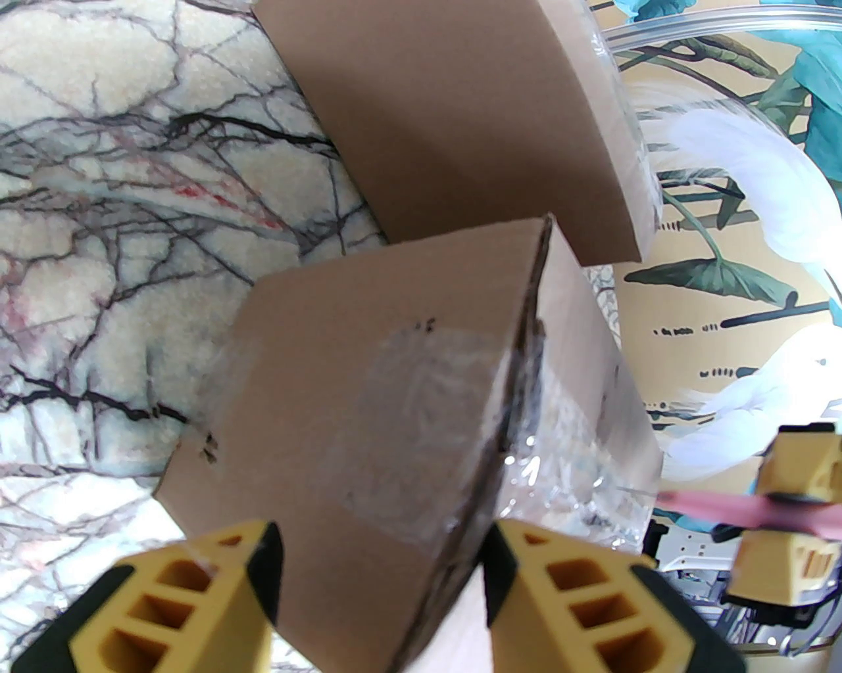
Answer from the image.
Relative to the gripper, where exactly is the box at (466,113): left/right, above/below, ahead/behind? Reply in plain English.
You'd move 2.1 inches right, 3.4 inches up and 6.4 inches forward.
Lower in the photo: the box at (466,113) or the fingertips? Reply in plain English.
The fingertips are lower in the photo.
